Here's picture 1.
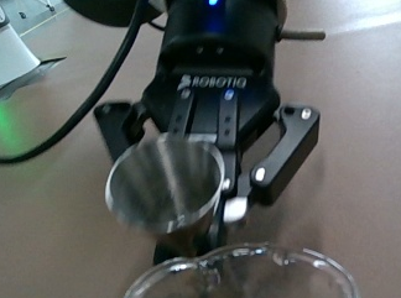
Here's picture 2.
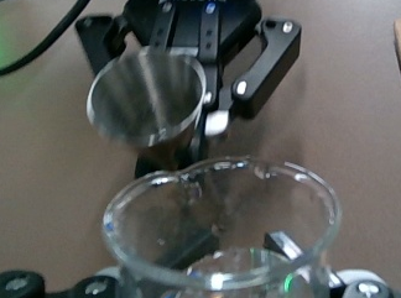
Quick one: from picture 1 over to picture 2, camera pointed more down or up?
down
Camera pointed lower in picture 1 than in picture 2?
no
